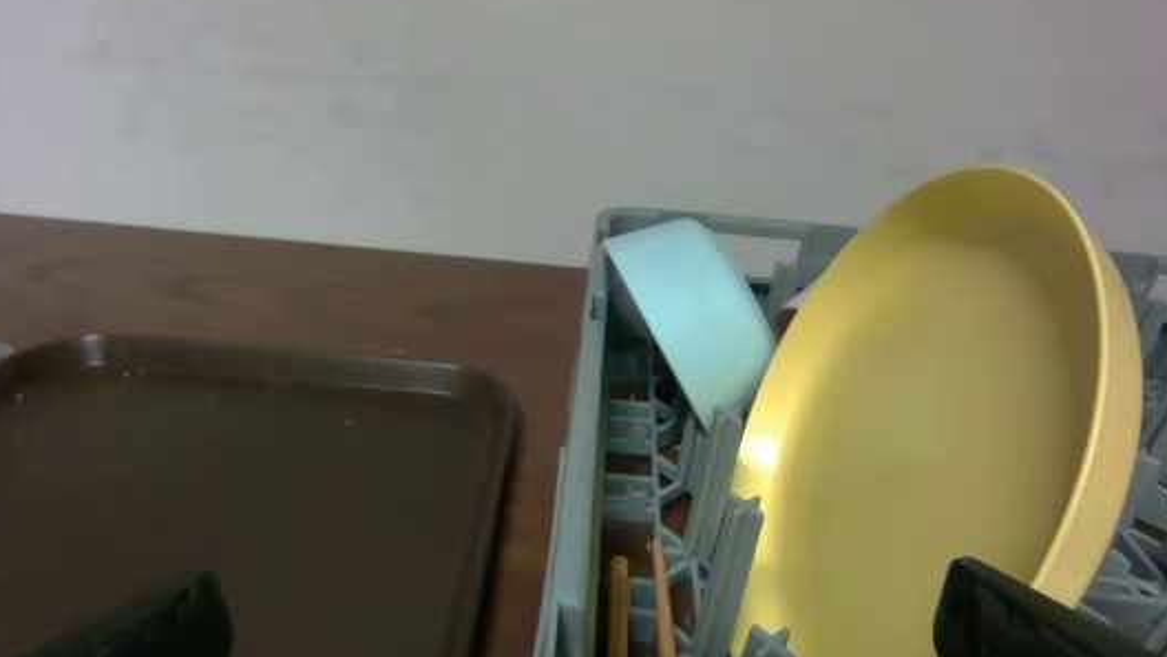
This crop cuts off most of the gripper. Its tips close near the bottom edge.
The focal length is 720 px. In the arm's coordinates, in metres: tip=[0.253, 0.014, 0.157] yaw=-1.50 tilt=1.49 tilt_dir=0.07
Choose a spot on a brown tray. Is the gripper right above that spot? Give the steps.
Brown tray: at (175, 501)
Spot straight below the gripper: below the picture
Offset right in the picture ≈ -0.181 m
Offset up in the picture ≈ 0.195 m
Picture right, in the arm's axes = (cos(yaw), sin(yaw)) = (cos(-1.50), sin(-1.50)) = (0.071, -0.997)
Picture up, in the arm's axes = (-sin(yaw), cos(yaw)) = (0.997, 0.071)
Move = offset right × picture right + offset up × picture up = -0.181 × (0.071, -0.997) + 0.195 × (0.997, 0.071) = (0.182, 0.194) m
Target = tip + move = (0.253, 0.014) + (0.182, 0.194) = (0.435, 0.208) m
Length of the move = √(0.182² + 0.194²) = 0.266 m
Lined up (within 0.02 m)? 0.266 ≥ 0.02, so no
